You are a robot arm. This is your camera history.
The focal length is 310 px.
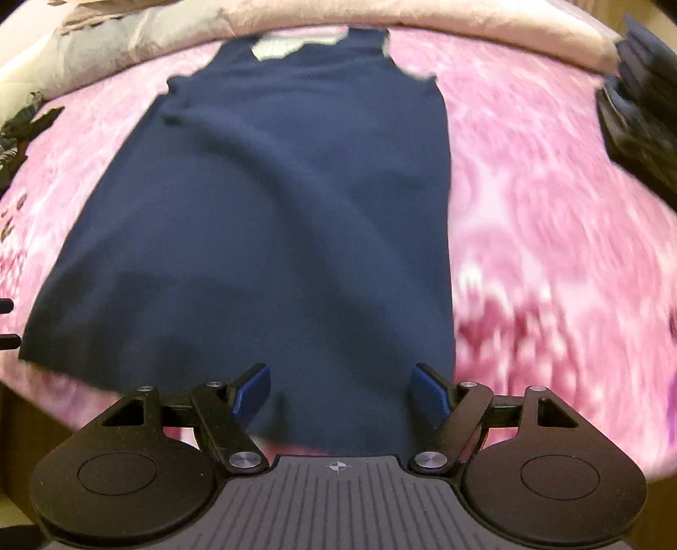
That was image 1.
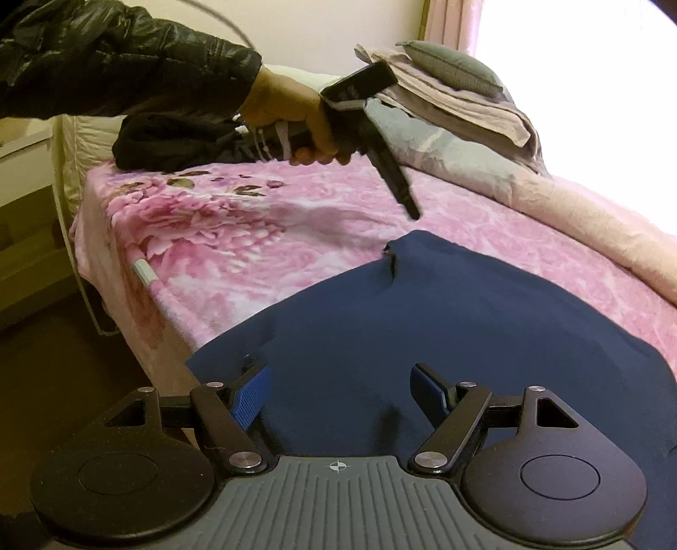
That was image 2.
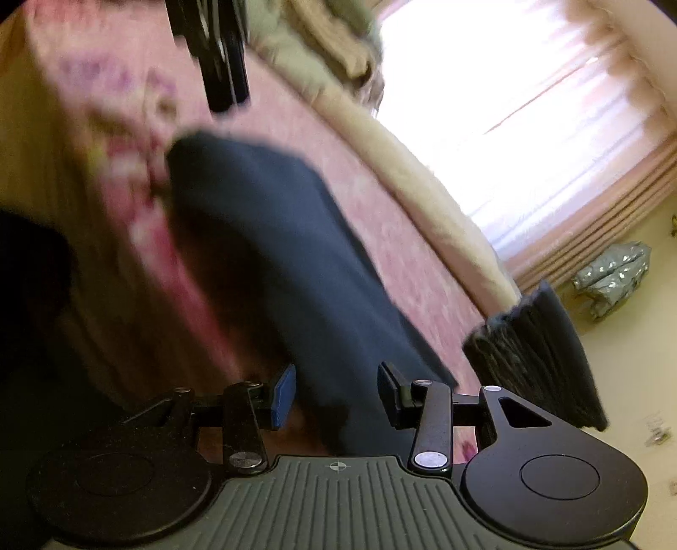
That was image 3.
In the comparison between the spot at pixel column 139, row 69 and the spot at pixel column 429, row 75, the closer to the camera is the spot at pixel column 139, row 69.
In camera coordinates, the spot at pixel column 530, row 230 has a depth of 169.6cm.
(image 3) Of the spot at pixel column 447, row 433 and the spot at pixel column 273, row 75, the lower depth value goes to the spot at pixel column 447, row 433.
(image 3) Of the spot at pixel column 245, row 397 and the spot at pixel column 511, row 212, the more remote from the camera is the spot at pixel column 511, row 212.
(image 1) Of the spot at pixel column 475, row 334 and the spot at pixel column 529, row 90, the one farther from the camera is the spot at pixel column 529, row 90.
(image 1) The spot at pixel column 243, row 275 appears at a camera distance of 23.0cm.
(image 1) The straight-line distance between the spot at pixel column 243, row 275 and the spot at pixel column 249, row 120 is 19.6cm.
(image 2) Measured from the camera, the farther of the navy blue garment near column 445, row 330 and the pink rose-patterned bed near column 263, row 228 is the pink rose-patterned bed.
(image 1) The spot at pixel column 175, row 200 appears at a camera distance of 26.8cm.
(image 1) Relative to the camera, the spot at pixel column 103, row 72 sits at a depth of 52.3cm.
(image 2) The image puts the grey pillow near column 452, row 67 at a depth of 76.7cm.
